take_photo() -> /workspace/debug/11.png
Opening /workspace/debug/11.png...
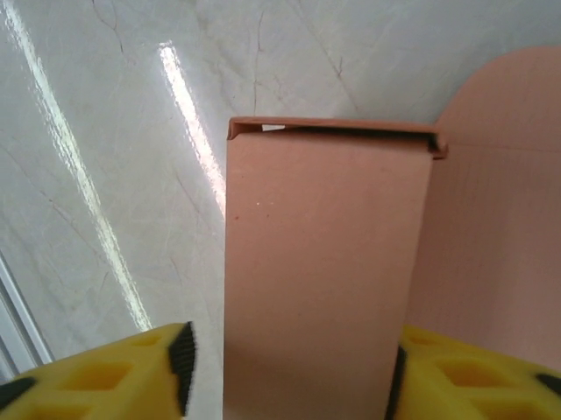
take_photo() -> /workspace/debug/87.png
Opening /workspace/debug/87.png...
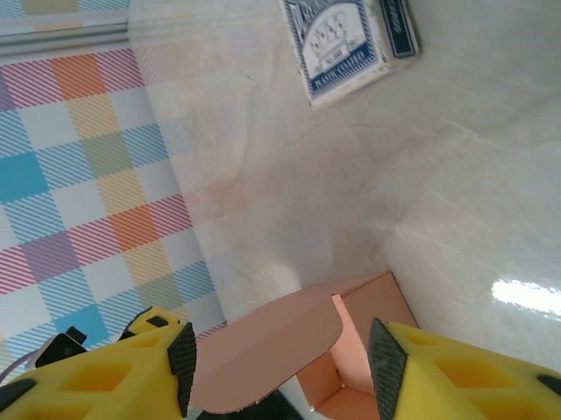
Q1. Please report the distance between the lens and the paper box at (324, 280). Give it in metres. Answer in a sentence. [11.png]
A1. Seen from the camera, the paper box at (324, 280) lies at a depth of 0.070 m.

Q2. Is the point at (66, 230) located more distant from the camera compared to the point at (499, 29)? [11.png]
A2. yep

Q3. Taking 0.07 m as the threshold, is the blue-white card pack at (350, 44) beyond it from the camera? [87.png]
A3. yep

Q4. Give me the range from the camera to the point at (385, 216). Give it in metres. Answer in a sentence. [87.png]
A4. The point at (385, 216) sits 0.199 m from the camera.

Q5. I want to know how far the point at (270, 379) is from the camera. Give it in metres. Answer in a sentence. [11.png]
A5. The camera sees the point at (270, 379) at a depth of 0.080 m.

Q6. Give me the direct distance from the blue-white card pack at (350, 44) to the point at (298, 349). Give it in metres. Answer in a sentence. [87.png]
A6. The distance of the blue-white card pack at (350, 44) from the point at (298, 349) is about 0.144 m.

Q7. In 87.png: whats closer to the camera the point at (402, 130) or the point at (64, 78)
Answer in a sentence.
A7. Of the point at (402, 130) and the point at (64, 78), the camera is closer to the point at (402, 130).

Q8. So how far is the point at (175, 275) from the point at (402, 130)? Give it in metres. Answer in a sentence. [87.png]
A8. distance from the point at (175, 275) to the point at (402, 130) is roughly 0.754 m

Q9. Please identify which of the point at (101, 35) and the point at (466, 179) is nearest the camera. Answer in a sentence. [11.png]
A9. Of the two, the point at (101, 35) and the point at (466, 179), the one nearest the camera is the point at (466, 179).

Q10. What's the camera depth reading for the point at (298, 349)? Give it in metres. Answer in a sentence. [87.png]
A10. The z-distance from the camera to the point at (298, 349) is 0.167 m.

